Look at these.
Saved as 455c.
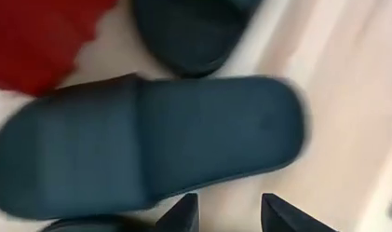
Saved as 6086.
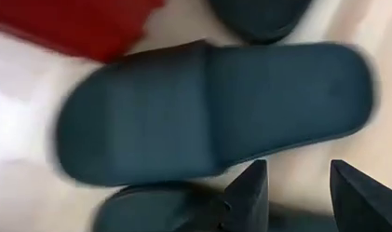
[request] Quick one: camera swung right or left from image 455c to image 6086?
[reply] left
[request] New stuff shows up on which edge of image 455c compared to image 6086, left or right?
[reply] right
